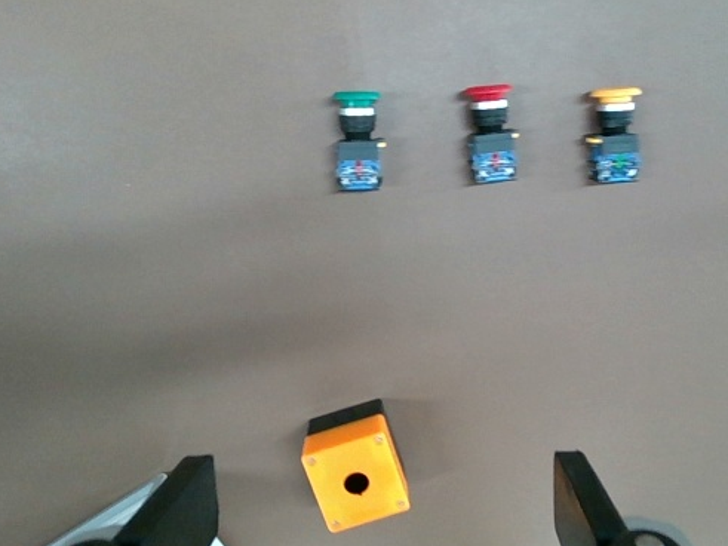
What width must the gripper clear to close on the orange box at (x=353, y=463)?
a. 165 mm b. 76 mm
b
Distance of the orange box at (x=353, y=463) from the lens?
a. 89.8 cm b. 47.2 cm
b
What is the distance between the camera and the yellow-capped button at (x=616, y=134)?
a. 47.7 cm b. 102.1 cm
a
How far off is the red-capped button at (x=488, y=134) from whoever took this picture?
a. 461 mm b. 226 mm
a
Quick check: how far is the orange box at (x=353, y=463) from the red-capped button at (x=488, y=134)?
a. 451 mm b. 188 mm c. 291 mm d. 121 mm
c
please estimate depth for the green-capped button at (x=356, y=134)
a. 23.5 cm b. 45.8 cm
b
